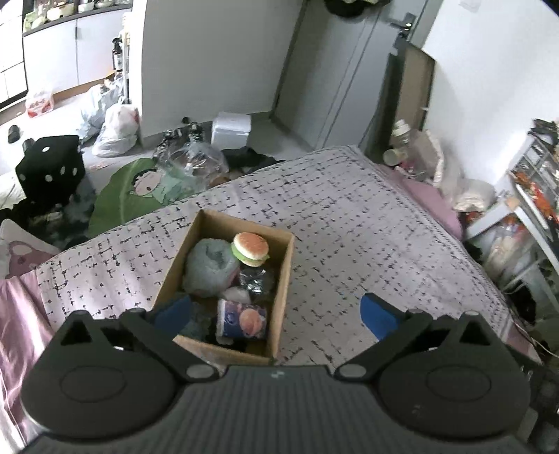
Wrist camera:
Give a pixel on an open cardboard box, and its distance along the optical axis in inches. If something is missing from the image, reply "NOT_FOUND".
283,279, 14 inches

